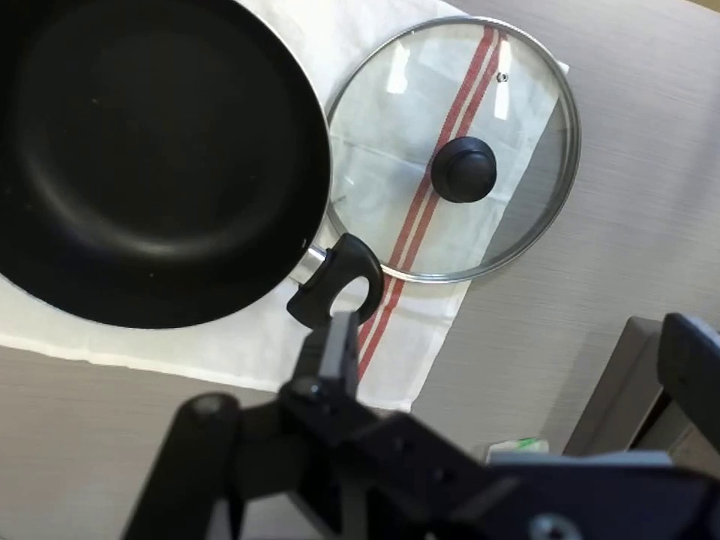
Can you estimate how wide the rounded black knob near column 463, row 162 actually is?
The width of the rounded black knob near column 463, row 162 is 2.2in.
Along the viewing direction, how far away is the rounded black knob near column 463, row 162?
The camera depth at the rounded black knob near column 463, row 162 is 18.2in.
